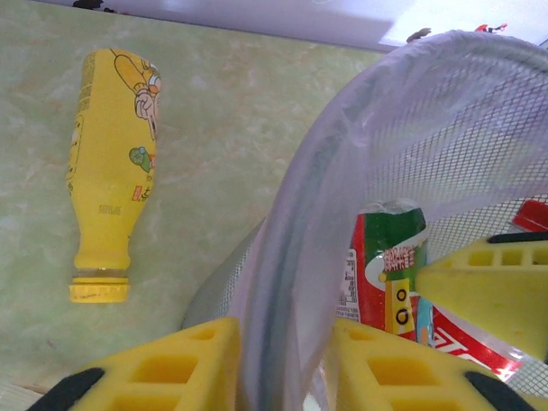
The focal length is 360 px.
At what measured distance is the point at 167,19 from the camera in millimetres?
439

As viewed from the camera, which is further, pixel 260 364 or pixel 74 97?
pixel 74 97

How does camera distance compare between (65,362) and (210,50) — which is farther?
(210,50)

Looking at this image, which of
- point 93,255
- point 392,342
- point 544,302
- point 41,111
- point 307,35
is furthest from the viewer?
point 307,35

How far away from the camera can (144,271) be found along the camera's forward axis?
322 mm

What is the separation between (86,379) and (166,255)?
0.28 m

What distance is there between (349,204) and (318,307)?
0.03 metres

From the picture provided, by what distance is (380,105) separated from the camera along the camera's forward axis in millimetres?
111

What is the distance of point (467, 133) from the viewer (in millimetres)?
170

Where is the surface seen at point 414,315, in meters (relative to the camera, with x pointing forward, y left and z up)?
(0.167, -0.067, -0.052)

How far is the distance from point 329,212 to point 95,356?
0.28m

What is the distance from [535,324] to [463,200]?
0.258 ft

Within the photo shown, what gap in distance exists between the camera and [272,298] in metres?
0.08

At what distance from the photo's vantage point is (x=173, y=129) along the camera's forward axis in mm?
379

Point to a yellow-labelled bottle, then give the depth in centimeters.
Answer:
(111,166), 27.8 centimeters

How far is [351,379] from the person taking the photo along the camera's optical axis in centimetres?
6.3

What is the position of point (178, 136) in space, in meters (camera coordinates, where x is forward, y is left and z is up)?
(0.378, 0.102, 0.074)

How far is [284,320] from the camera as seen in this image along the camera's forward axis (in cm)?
8.0
